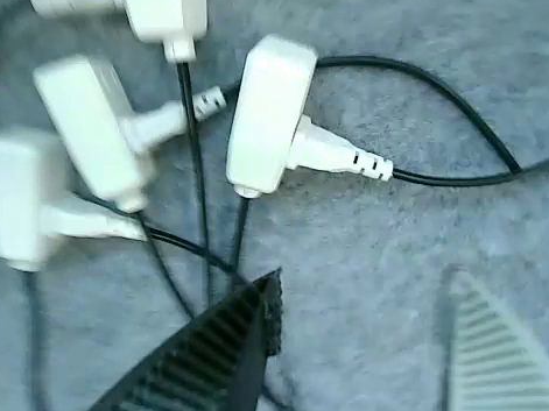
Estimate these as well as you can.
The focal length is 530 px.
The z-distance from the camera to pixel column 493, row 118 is 19.1 cm.
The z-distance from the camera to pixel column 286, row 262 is 22.5 cm.
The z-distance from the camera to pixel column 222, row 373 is 9.6 cm.
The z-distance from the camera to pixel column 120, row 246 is 23.6 cm.
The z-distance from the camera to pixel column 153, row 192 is 22.5 cm.
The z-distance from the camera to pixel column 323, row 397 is 24.4 cm.
